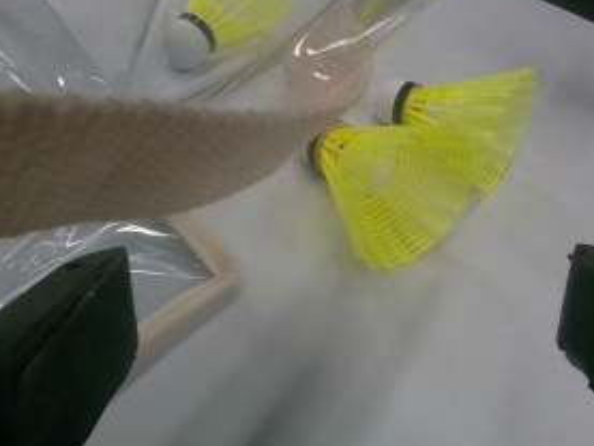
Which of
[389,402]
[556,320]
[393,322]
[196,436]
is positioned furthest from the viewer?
[556,320]

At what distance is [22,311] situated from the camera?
0.066 metres

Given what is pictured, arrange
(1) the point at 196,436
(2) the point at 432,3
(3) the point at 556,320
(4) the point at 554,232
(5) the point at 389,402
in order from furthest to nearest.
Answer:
(2) the point at 432,3 > (4) the point at 554,232 > (3) the point at 556,320 > (5) the point at 389,402 > (1) the point at 196,436

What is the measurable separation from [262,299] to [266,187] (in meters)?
0.061

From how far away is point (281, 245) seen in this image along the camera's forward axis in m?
0.197

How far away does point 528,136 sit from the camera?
30.9cm

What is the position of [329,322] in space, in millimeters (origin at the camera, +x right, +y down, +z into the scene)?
(12, 38, 176)

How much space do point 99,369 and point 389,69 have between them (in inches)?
11.84

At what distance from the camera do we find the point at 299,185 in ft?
0.733

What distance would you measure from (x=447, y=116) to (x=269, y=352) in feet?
0.497

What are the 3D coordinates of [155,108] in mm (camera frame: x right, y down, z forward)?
(-13, -10, 42)

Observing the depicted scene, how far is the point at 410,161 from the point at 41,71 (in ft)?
0.631

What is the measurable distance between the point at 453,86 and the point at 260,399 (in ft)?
0.610

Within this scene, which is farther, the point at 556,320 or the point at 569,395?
the point at 556,320

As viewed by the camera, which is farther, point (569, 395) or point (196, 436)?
point (569, 395)

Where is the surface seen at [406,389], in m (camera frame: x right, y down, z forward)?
(0.039, 0.060, 0.165)

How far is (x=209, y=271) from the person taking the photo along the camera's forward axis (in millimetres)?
176

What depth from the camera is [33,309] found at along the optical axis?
0.217ft

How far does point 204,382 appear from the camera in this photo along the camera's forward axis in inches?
5.90

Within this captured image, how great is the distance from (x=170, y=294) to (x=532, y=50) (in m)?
0.397

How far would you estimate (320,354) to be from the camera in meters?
0.166

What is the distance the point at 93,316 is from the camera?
0.243ft

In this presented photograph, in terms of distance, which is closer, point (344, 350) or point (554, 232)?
point (344, 350)
